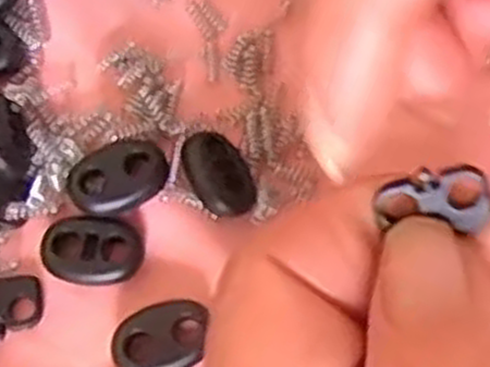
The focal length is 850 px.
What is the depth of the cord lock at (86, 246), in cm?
18.6
